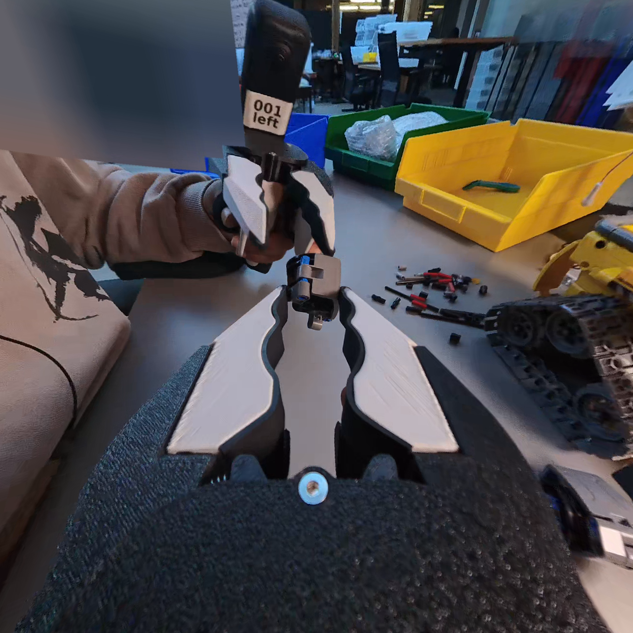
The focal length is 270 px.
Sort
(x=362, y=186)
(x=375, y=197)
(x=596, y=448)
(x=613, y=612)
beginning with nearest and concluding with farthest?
1. (x=613, y=612)
2. (x=596, y=448)
3. (x=375, y=197)
4. (x=362, y=186)

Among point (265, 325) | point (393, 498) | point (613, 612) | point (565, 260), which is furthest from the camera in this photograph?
point (565, 260)

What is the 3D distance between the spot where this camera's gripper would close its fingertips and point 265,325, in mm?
56

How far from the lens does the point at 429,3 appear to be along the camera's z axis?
15.026 feet

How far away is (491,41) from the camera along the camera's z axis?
7.927 feet

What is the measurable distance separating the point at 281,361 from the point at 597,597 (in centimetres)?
23.0

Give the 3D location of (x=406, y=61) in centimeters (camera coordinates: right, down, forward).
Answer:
(106.0, -300.4, 313.2)

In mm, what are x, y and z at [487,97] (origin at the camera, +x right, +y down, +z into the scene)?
(2893, -3715, 4504)

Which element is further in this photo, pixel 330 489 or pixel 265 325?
pixel 265 325

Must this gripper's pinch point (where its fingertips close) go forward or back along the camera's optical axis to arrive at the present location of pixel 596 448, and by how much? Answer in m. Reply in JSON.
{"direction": "forward", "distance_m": 0.020}

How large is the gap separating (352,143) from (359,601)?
0.648 metres

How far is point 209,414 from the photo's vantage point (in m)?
0.070

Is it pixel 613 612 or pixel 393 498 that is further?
pixel 613 612

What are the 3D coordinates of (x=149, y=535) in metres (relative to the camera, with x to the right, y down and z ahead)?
(-0.028, 0.037, 0.045)

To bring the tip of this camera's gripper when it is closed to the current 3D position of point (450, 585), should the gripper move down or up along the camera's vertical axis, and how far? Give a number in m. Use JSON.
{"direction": "down", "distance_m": 0.055}

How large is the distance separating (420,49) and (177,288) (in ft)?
13.502

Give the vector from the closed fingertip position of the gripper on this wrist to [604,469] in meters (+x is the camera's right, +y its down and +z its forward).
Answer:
(0.189, 0.115, 0.022)

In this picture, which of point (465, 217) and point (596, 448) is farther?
point (465, 217)

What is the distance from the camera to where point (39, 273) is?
201mm

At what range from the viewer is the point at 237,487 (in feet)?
0.169

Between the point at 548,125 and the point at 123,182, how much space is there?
2.238ft

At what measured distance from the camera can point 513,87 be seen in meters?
4.105

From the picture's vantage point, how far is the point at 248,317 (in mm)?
109

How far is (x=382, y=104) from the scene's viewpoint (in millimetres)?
3179

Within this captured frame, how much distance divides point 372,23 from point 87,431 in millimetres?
6060

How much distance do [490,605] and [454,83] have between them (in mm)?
5937

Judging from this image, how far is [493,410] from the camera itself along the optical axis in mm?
205
